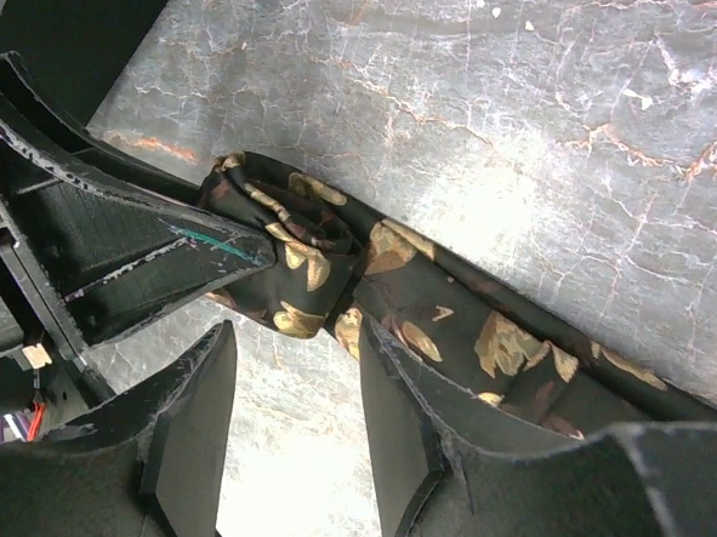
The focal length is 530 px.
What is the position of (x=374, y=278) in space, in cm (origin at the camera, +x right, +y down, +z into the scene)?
(0.6, 0.4, 21.9)

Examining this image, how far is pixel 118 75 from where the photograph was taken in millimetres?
303

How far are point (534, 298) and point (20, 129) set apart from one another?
0.181m

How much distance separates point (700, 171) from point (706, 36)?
0.130ft

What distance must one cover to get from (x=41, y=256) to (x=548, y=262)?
0.174 meters

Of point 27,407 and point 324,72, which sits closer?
point 324,72

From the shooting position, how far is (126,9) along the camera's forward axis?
26.7 centimetres

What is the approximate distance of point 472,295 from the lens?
0.661 ft

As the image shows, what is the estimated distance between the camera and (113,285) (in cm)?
18.2

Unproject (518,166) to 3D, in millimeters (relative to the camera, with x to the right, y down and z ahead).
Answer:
(57, -37, 197)

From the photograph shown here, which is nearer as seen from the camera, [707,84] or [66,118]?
[707,84]

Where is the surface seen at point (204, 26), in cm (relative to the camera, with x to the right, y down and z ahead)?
(-8.0, -12.6, 26.6)

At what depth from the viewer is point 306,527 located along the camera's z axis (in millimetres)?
257

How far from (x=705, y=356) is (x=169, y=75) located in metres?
0.273

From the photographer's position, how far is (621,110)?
180 millimetres

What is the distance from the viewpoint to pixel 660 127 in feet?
0.576

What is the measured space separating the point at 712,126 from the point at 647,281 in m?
0.050

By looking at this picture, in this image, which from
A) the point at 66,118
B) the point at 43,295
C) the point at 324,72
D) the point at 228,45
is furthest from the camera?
the point at 228,45

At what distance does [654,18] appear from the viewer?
6.85 inches

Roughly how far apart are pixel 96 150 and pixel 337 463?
17.4 cm

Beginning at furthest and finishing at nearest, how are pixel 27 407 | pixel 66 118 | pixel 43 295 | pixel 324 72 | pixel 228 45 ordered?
pixel 27 407
pixel 228 45
pixel 324 72
pixel 66 118
pixel 43 295

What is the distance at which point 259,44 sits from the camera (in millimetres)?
250
